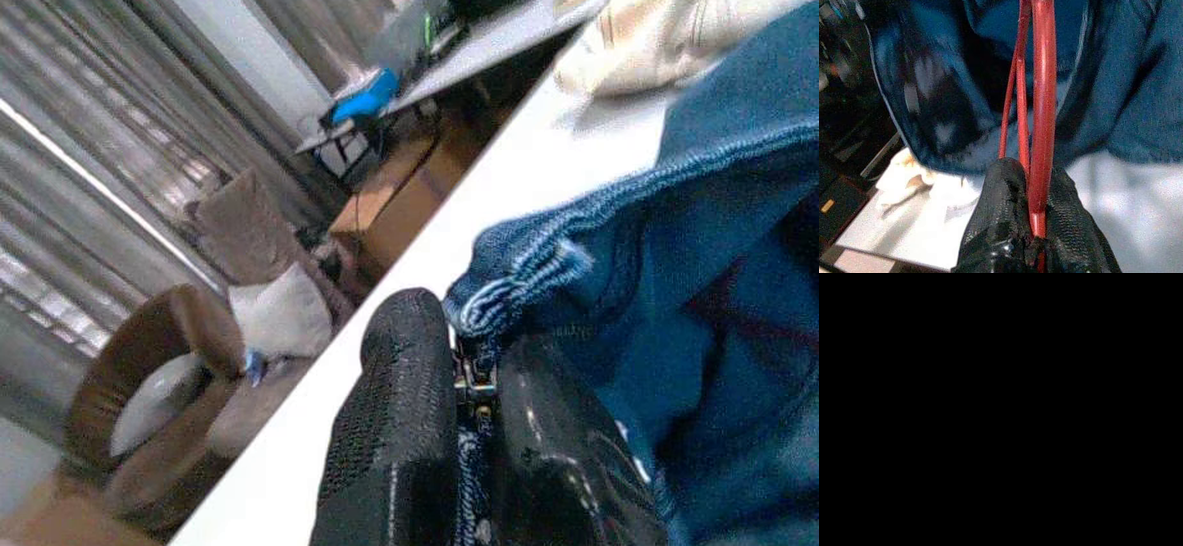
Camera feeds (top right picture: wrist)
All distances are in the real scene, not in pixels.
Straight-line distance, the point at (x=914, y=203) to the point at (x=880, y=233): 4 inches.
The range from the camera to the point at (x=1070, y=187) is 3 inches.
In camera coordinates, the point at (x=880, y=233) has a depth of 19 inches.
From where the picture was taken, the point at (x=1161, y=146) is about 8 inches away.
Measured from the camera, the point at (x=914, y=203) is 19 inches away.
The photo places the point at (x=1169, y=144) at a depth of 7 inches.
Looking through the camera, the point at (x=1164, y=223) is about 6 inches away.
